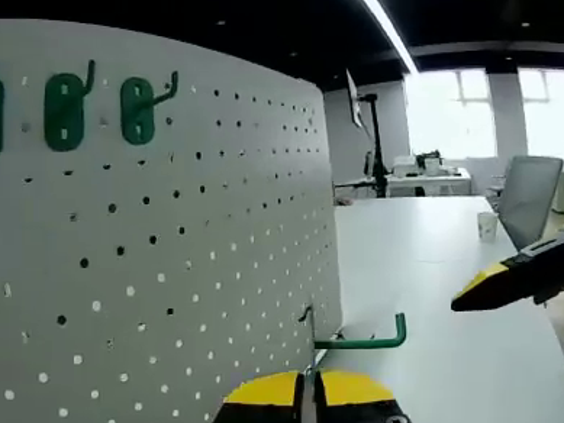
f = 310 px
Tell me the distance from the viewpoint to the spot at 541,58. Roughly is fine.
about 136 inches
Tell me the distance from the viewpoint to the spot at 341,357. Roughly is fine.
about 15 inches
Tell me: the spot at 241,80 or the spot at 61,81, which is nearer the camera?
the spot at 61,81
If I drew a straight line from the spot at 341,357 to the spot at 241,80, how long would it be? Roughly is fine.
about 15 inches
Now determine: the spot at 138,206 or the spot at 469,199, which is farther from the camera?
the spot at 469,199
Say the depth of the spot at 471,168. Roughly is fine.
about 181 inches
